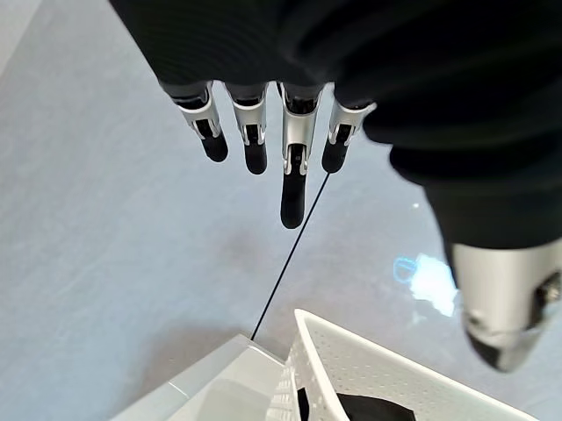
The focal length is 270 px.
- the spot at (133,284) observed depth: 0.607 meters
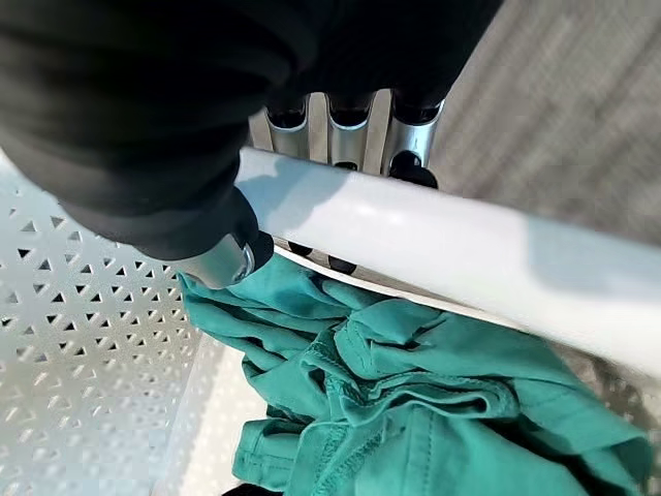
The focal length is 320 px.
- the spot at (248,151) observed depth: 0.117 meters
